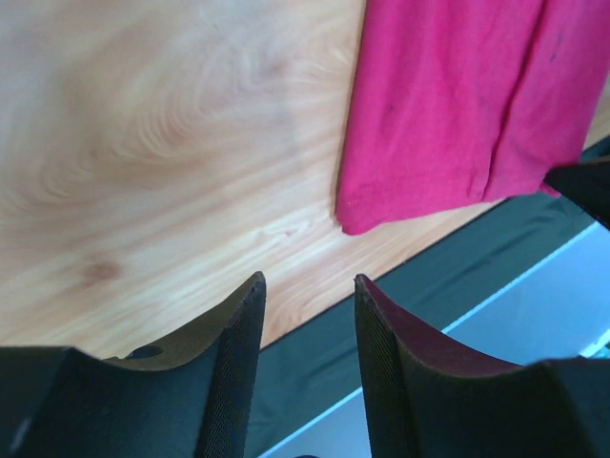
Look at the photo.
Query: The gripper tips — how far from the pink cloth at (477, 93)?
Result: 17.6 centimetres
